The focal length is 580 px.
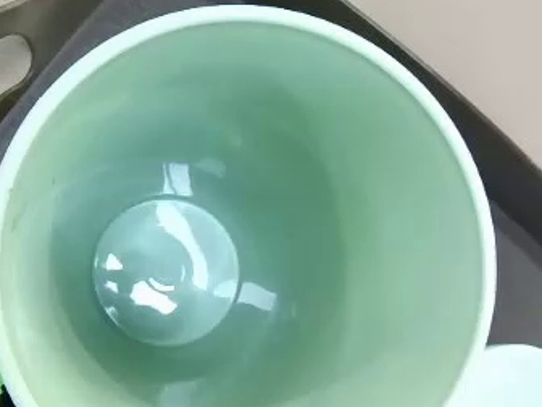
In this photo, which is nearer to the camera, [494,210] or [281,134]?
[281,134]

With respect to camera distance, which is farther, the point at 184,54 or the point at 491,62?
the point at 491,62

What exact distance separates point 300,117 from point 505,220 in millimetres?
214

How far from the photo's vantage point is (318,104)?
116mm

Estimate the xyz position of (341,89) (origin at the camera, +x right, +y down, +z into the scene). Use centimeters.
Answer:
(1.3, -2.1, 10.7)

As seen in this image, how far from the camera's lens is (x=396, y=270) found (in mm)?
119

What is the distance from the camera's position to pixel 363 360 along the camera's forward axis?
12.1cm

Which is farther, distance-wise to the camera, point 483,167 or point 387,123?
point 483,167

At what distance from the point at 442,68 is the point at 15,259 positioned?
0.265 meters

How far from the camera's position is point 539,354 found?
9.02 inches

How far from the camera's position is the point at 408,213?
114mm

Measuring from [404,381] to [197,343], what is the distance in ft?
0.344

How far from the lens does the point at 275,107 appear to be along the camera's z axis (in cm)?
12.4

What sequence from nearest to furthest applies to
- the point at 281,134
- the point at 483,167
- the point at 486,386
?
the point at 281,134 → the point at 486,386 → the point at 483,167

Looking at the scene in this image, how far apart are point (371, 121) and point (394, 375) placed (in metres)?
0.050

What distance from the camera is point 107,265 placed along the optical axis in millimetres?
208

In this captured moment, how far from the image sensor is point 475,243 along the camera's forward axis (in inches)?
4.10

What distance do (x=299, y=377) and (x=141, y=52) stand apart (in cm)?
8.4

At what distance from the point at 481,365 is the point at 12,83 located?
234mm

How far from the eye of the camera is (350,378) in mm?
121

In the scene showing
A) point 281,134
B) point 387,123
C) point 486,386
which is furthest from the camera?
point 486,386

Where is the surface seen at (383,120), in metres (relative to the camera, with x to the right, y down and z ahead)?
(0.021, -0.015, 0.108)

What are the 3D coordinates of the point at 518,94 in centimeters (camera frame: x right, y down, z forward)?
(14.4, -6.0, 31.5)
